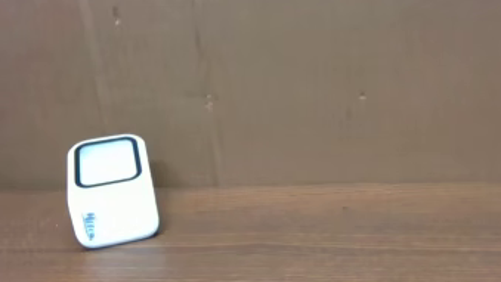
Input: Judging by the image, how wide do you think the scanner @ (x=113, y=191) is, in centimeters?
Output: Roughly 9.0 cm.
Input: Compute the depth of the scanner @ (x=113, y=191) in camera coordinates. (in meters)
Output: Roughly 0.513 m.
